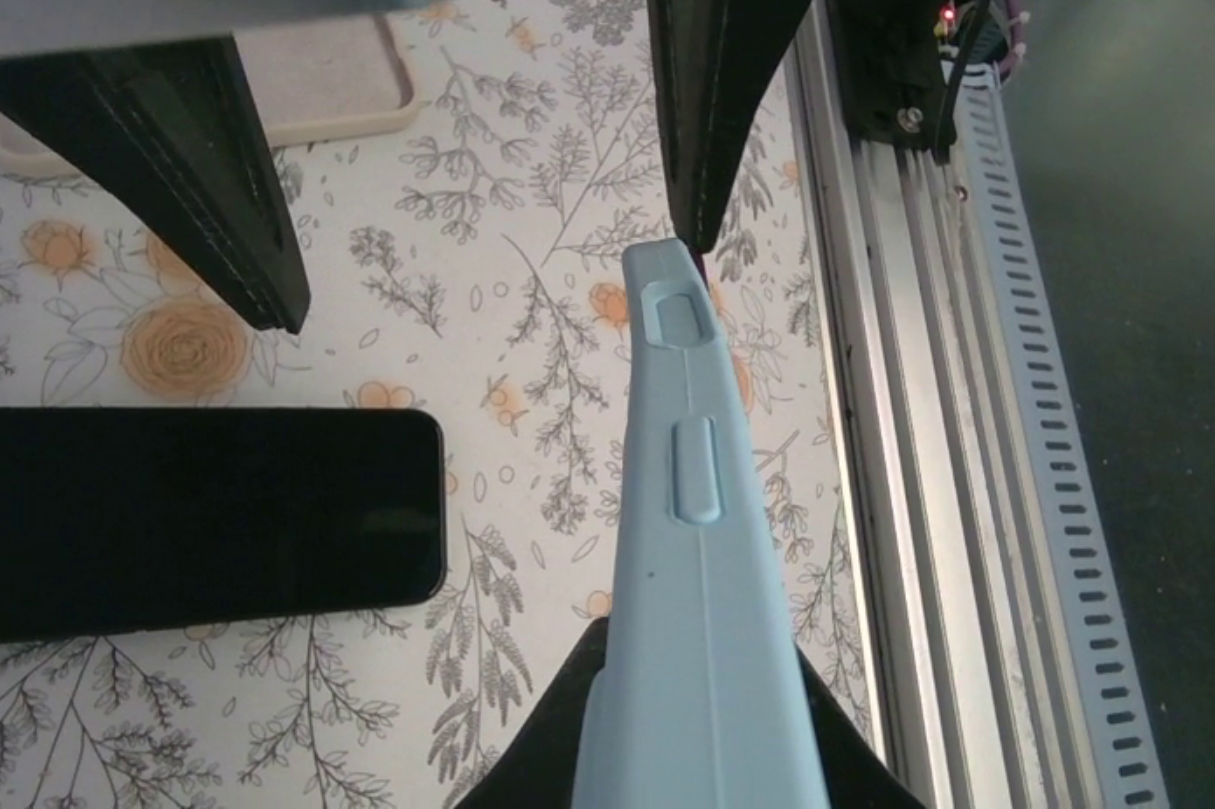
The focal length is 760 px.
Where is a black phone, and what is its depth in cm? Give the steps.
Location: (130, 519)
Edges: (183, 410), (186, 624)
Apparent size = sqrt((186 - 183)^2 + (624 - 410)^2) = 214 px
Physical size ≈ 7.0 cm
Depth = focal length * physical size / apparent size = 760 * 7.0 / 214 = 24.9 cm
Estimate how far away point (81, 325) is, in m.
0.258
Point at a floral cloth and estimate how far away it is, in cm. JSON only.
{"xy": [469, 215], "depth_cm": 32.3}
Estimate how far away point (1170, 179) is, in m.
0.512
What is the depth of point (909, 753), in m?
0.314
